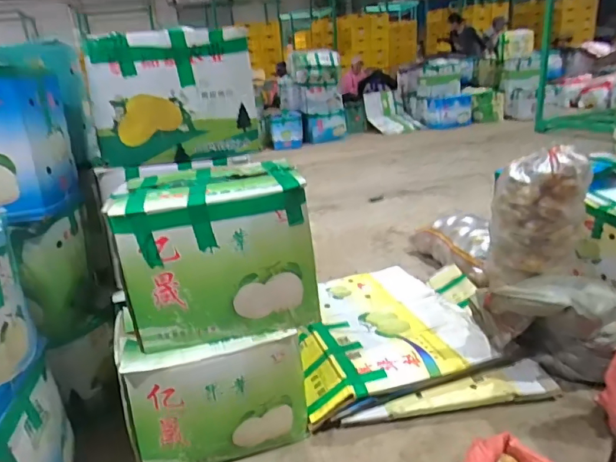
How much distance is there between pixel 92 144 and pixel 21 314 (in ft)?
2.299

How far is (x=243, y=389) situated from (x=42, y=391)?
482mm

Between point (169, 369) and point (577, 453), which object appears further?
point (577, 453)

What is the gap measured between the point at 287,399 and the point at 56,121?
97.0 centimetres

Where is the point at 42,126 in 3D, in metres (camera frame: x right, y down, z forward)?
(-0.668, -0.262, 1.166)

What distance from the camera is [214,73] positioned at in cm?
130.5

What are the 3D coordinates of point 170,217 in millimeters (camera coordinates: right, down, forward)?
(-297, -28, 1005)

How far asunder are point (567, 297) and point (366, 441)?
2.184 feet

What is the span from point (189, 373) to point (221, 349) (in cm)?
9.2

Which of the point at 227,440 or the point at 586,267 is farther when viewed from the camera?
the point at 586,267

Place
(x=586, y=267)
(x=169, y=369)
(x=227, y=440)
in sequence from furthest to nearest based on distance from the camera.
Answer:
1. (x=586, y=267)
2. (x=227, y=440)
3. (x=169, y=369)

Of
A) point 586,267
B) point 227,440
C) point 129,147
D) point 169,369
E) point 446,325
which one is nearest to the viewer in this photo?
point 169,369

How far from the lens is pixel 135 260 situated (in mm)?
1022

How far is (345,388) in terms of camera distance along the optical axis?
1316 millimetres

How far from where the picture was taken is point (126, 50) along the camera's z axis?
1249 mm

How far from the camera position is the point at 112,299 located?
4.523 ft

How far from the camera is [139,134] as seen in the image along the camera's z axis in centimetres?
130.3

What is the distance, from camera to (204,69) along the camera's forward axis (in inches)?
50.95

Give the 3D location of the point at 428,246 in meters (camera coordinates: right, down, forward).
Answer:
(0.568, 0.076, 2.250)

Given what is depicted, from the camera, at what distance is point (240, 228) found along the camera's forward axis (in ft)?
3.412

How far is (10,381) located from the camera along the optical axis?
3.064 ft

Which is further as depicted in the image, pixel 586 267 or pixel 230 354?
pixel 586 267

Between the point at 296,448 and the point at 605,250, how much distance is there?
1340mm
